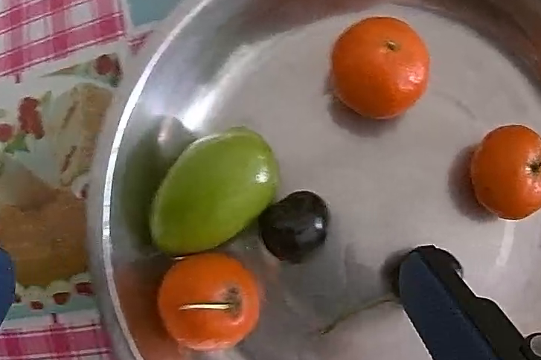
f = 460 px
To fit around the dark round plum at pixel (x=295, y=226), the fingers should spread 1.0 in.
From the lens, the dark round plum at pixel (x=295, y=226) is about 6.2 in away.
